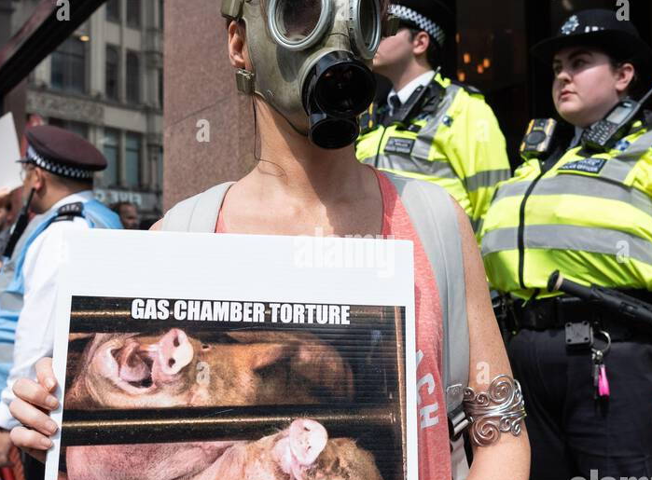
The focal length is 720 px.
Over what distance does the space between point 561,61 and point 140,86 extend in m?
5.70

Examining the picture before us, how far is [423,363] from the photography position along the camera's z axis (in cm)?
115

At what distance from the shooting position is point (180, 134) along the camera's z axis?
4.06 meters

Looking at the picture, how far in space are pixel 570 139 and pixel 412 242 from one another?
2217mm

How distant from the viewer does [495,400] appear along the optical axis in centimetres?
122

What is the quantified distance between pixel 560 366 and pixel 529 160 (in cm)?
91

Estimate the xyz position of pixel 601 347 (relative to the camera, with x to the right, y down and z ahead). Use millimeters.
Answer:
(983, 383, 2519)

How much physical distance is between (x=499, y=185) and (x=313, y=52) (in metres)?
1.96

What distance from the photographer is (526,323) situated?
9.02ft

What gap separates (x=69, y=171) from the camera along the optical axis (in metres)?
3.47

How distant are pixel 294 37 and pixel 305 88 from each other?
0.10m

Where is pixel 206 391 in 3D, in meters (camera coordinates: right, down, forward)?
(-0.16, 0.21, 0.96)

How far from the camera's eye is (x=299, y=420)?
3.19 ft

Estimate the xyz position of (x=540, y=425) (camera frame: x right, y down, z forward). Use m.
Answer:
(0.83, 0.72, 2.71)

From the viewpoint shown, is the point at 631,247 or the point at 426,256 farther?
the point at 631,247

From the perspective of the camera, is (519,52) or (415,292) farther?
(519,52)

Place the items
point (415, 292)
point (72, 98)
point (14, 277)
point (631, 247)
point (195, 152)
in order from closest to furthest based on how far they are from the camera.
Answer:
point (415, 292), point (631, 247), point (14, 277), point (195, 152), point (72, 98)

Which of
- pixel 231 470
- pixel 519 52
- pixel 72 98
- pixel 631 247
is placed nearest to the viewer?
pixel 231 470

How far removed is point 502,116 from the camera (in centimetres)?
635

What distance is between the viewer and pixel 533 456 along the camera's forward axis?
8.88 feet

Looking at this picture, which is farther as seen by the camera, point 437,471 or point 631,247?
point 631,247

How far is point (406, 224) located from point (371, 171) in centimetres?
14

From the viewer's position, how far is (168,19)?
4.19 meters
